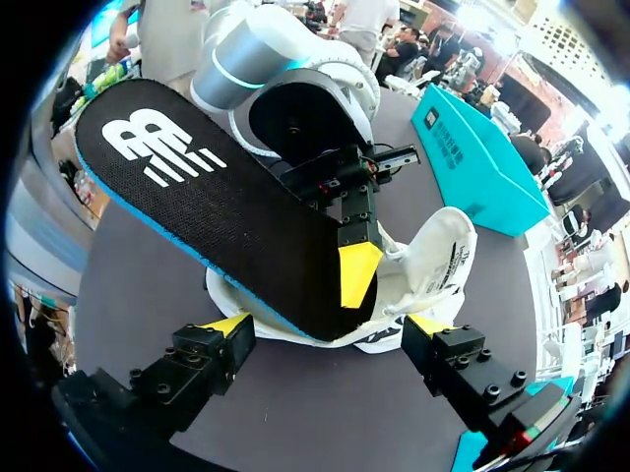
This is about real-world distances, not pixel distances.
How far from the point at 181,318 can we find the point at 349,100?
279 millimetres

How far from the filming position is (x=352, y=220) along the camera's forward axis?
0.128m

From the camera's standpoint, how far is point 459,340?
6.2cm

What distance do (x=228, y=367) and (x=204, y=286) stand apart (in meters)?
0.172

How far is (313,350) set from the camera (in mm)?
207

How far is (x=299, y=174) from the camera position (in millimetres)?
156

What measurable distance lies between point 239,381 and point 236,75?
35.2cm

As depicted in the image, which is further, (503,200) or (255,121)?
(503,200)

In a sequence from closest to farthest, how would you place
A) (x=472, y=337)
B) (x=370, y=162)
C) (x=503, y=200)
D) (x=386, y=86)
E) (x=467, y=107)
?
(x=472, y=337) < (x=370, y=162) < (x=503, y=200) < (x=467, y=107) < (x=386, y=86)

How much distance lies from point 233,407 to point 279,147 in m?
0.261

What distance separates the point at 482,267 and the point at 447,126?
307mm

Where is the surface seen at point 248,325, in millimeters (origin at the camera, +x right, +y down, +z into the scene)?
(-43, 44, 97)

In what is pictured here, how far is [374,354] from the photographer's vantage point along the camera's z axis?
218 mm

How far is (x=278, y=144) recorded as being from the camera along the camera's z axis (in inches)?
5.30

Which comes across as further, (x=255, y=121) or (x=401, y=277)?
(x=401, y=277)

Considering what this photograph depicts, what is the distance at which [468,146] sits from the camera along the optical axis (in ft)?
0.959

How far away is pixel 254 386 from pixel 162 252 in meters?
0.203

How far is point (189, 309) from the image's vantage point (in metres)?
0.192

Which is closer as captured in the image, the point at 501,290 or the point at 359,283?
the point at 359,283

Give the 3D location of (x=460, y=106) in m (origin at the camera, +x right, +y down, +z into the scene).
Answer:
(0.394, -0.408, 0.431)

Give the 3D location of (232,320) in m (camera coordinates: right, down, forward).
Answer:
(-0.049, 0.040, 0.092)

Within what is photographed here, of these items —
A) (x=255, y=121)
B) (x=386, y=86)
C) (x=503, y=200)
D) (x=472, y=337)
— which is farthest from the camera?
(x=386, y=86)

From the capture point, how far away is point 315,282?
0.362 feet
